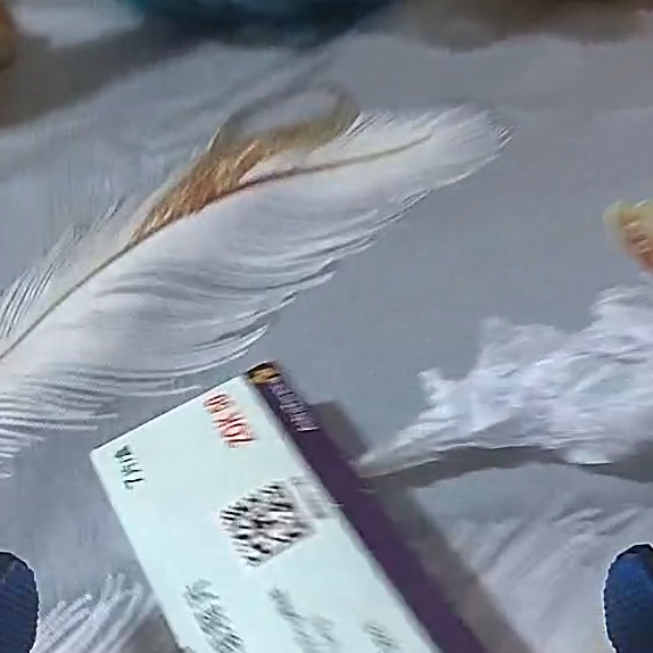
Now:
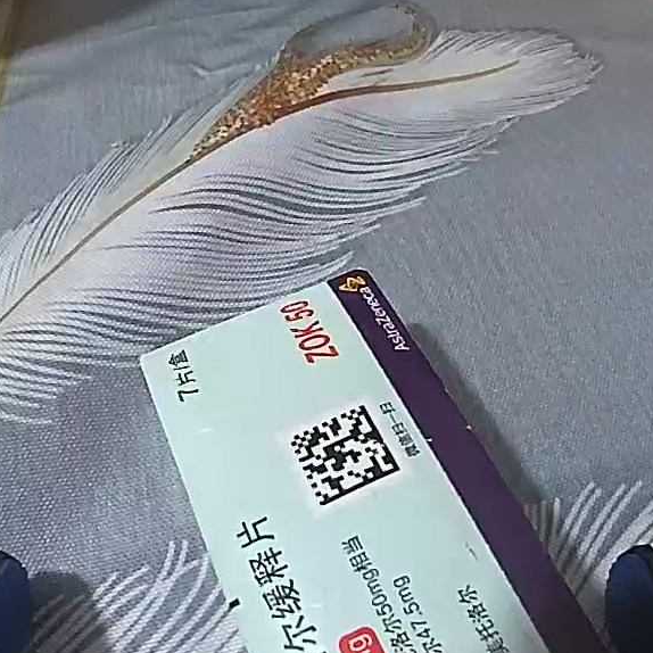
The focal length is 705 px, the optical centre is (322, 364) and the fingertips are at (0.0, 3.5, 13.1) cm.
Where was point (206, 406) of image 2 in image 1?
[149, 491]
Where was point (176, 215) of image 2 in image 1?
[117, 298]
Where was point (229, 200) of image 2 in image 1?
[161, 284]
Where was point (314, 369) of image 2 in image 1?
[235, 452]
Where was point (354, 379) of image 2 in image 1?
[269, 459]
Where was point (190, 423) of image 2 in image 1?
[138, 507]
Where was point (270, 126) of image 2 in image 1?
[198, 214]
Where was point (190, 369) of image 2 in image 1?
[134, 460]
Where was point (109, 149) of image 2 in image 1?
[63, 233]
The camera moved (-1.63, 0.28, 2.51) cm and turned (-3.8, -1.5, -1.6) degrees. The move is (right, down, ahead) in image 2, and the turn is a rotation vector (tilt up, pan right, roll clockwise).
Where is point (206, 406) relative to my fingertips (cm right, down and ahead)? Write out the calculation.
Match in image 1: (149, 491)
Lens distortion: too large to triangulate
Depth ≈ 11.7 cm
Right of the camera = (x - centre x) * depth / focal length = (206 - 322) * 11.7 / 705 = -1.9 cm
Down from the camera = (y - centre y) * depth / focal length = (406 - 364) * 11.7 / 705 = 0.7 cm
Offset = (right, down, depth) - fingertips = (-1.9, 0.7, 11.7) - (0.0, 3.5, 13.1) = (-1.9, -2.8, -1.4) cm
Between the fingers? no
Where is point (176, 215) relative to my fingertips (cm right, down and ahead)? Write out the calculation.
Match in image 1: (117, 298)
Lens distortion: too large to triangulate
Depth ≈ 16.4 cm
Right of the camera ≈ -3.5 cm
Down from the camera ≈ -3.6 cm
Offset = (right, down, depth) - fingertips = (-3.5, -3.6, 16.4) - (0.0, 3.5, 13.1) = (-3.5, -7.1, 3.3) cm
Between the fingers? no
